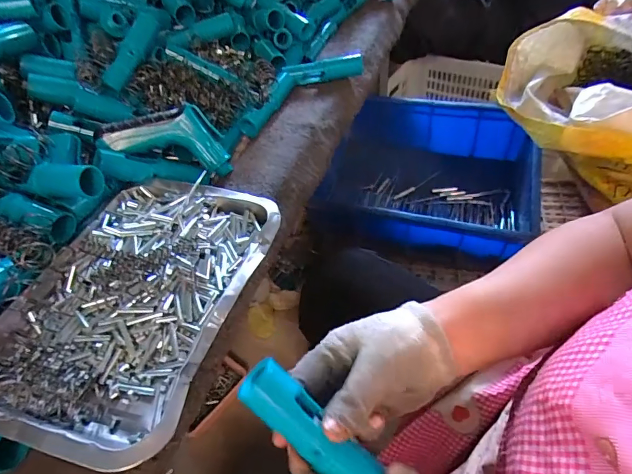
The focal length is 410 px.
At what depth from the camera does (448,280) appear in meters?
0.781

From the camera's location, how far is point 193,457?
81.4 cm

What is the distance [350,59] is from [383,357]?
19.31 inches

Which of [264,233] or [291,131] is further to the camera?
[291,131]

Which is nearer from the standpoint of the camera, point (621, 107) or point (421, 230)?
point (621, 107)

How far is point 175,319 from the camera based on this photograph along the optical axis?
330 mm

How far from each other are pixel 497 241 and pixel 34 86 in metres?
0.679

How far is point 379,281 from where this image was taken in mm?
576

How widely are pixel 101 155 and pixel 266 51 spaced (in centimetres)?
33.1

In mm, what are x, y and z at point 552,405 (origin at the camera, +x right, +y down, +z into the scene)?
(136, 97, 238)

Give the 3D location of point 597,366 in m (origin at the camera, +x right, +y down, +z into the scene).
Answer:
(0.154, 0.071, 0.226)

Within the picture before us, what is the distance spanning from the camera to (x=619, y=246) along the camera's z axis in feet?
1.087

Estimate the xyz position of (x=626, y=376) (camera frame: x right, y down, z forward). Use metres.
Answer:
(0.152, 0.068, 0.203)

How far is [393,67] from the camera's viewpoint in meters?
1.341

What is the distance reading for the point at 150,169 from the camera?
44.5 centimetres

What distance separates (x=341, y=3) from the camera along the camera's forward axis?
795mm

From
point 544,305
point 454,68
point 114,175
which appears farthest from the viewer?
point 454,68

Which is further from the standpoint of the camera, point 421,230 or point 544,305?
point 421,230

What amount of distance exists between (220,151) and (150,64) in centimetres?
16.0

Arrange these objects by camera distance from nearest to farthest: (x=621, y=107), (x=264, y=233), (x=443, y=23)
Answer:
1. (x=264, y=233)
2. (x=621, y=107)
3. (x=443, y=23)

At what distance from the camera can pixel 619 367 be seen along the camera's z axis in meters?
0.212

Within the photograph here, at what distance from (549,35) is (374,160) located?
385 mm

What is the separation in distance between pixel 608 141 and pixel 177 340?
0.554 metres
